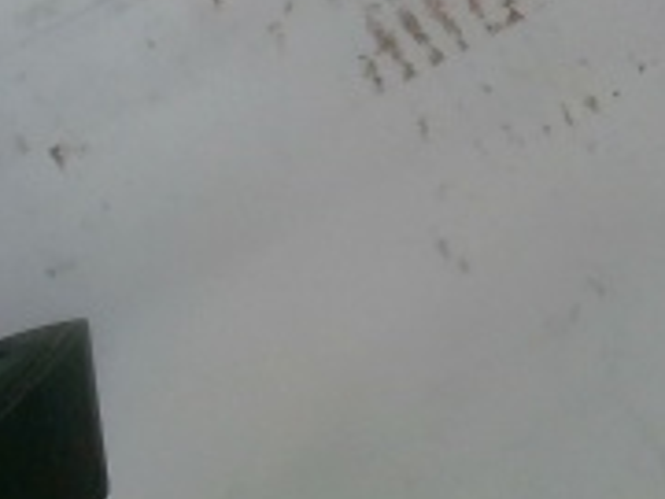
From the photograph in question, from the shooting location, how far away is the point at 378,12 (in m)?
0.295

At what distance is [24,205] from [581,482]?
0.233 m

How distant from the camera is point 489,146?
0.972ft

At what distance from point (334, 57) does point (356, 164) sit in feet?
0.128

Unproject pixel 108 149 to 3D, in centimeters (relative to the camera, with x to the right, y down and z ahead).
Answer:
(-8.0, -3.6, 29.6)

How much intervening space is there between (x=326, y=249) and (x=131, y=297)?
2.92 inches

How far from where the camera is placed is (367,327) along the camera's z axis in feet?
0.978

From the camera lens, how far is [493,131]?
0.296m

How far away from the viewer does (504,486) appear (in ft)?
0.984

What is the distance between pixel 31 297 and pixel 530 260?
184 millimetres

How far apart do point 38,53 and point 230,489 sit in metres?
0.173

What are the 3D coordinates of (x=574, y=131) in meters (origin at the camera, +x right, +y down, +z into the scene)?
(0.090, -0.043, 0.296)

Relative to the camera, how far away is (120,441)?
299 mm

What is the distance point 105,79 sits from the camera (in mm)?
295

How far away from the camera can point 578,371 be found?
299 mm

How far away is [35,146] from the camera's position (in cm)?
29.6

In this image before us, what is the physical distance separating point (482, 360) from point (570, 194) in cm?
7.0

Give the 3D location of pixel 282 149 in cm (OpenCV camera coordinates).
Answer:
(-1.8, -3.6, 29.6)
